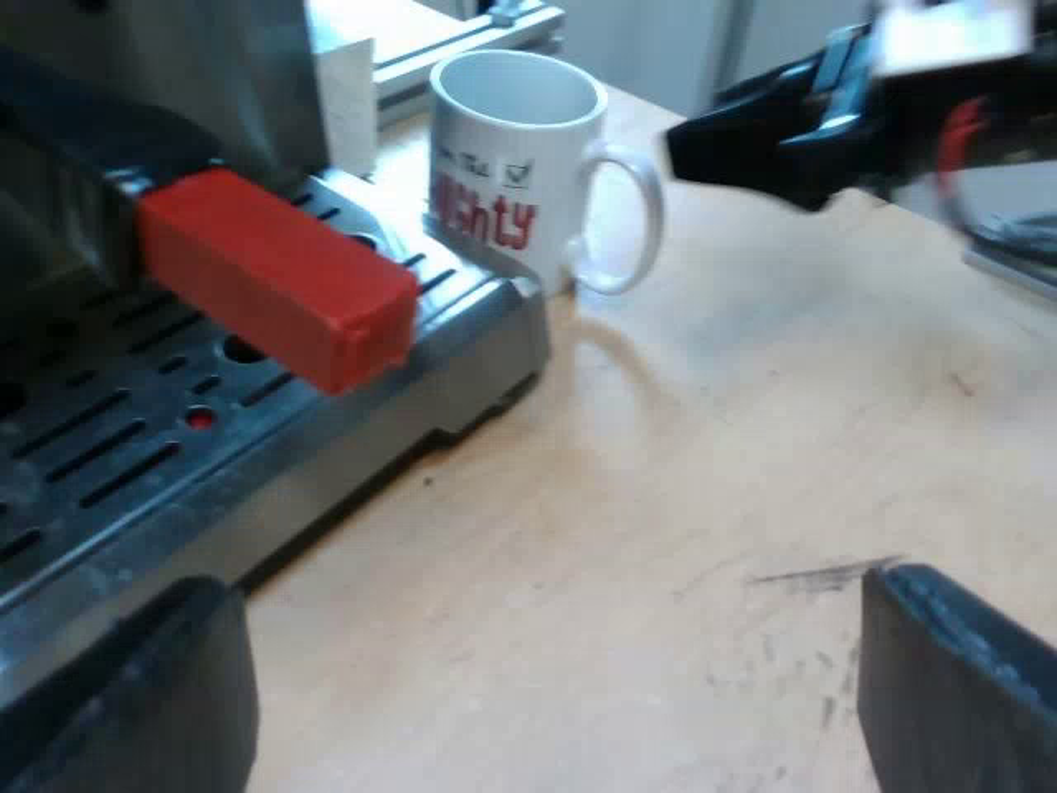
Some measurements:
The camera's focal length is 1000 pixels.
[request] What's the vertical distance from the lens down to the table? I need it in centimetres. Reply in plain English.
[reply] It's 28.6 cm up.
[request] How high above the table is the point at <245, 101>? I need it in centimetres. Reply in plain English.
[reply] It's 9.9 cm up.
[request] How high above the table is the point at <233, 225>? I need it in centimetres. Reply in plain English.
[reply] Its height is 19.5 cm.
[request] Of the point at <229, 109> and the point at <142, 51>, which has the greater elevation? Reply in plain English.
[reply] It's the point at <142, 51>.
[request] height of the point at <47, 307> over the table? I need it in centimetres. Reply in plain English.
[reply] Its height is 5.7 cm.
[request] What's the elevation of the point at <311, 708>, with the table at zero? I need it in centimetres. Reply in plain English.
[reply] It's 0.0 cm up.
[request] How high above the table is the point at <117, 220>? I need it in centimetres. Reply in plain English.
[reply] Its height is 19.2 cm.
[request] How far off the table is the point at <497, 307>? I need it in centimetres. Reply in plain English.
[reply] It's 5.5 cm up.
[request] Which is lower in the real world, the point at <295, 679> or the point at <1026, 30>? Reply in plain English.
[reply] It's the point at <295, 679>.
